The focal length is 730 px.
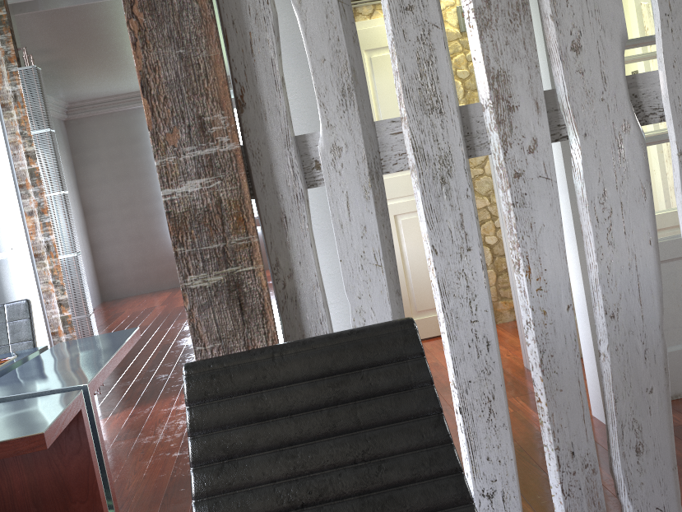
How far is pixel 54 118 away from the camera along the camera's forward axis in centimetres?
1034

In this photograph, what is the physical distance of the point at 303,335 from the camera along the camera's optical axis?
1607mm

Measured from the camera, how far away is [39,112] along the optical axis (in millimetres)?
4493

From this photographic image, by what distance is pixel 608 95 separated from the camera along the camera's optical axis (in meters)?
1.62

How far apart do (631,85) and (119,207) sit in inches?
402

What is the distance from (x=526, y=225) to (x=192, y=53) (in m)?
0.82

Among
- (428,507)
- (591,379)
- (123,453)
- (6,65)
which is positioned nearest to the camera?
(428,507)

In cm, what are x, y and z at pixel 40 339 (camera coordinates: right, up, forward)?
(-191, -53, 467)

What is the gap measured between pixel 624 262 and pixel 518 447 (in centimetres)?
170

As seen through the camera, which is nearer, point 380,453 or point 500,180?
point 380,453

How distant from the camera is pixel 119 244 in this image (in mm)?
11093

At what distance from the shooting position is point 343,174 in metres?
1.58

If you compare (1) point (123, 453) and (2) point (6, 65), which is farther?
(2) point (6, 65)

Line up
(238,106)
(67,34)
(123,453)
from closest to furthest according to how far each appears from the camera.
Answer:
1. (238,106)
2. (123,453)
3. (67,34)

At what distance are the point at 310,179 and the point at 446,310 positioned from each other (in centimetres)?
42

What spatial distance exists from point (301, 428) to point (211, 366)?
188 millimetres

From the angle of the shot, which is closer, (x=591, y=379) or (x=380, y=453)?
(x=380, y=453)

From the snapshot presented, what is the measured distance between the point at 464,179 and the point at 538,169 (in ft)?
0.56

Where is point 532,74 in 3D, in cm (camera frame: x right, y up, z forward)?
(43, 40, 160)

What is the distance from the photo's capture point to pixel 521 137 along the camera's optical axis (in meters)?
1.61

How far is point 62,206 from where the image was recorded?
4.57 meters

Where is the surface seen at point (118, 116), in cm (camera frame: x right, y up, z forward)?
(-336, 210, 1090)

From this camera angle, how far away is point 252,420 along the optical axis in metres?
1.26
